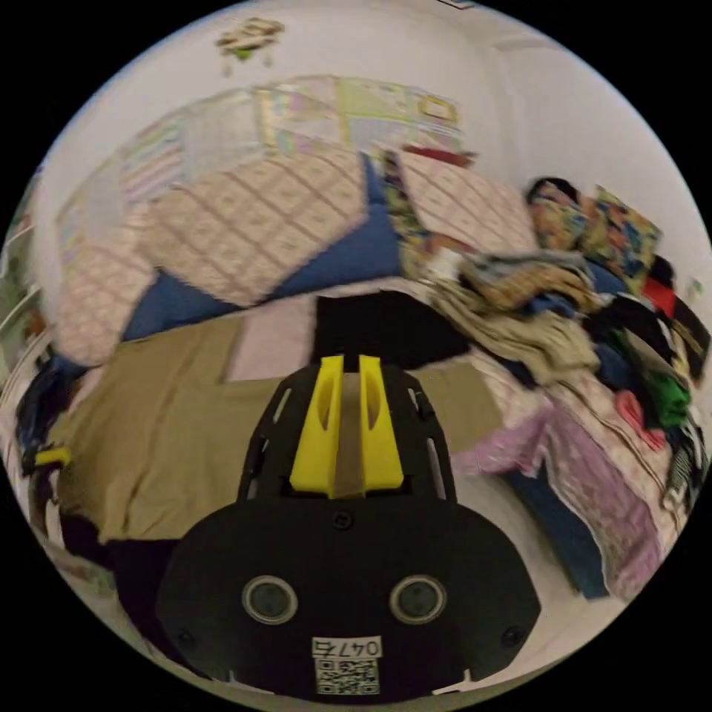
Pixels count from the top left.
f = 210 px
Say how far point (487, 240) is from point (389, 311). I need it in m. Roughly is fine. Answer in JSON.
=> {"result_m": 0.74}
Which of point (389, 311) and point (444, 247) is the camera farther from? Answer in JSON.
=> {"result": "point (444, 247)"}
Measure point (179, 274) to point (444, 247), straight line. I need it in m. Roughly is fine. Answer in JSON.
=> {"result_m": 1.14}
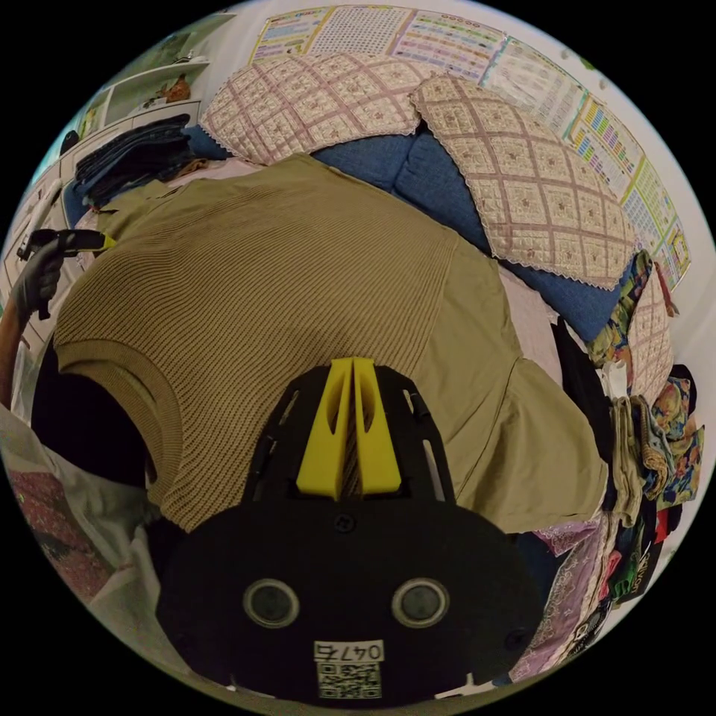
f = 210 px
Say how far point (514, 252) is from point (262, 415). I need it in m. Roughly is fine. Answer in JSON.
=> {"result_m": 0.81}
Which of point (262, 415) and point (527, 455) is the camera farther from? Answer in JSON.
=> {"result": "point (527, 455)"}
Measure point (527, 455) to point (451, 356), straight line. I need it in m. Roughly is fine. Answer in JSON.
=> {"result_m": 0.20}
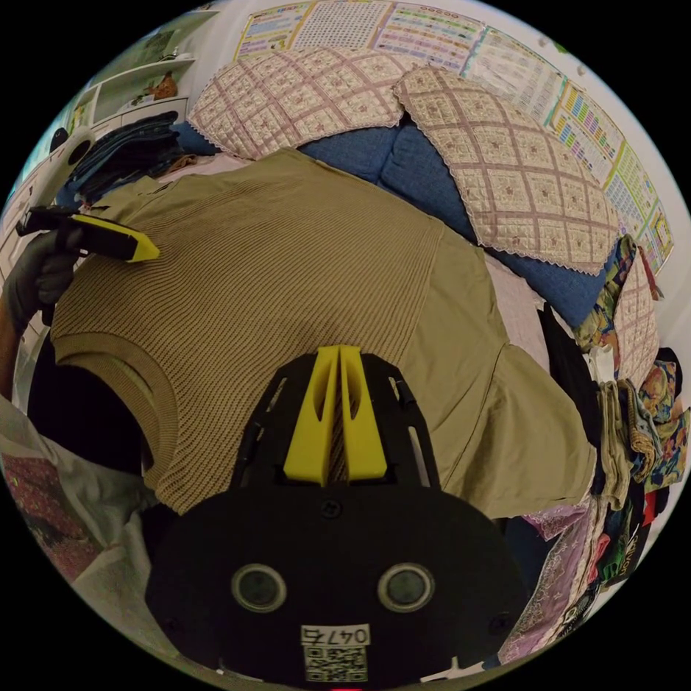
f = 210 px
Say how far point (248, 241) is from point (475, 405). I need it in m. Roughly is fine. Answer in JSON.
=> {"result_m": 0.41}
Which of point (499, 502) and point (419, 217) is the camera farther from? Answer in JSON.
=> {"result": "point (419, 217)"}
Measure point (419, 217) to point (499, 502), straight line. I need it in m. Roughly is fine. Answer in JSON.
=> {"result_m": 0.69}
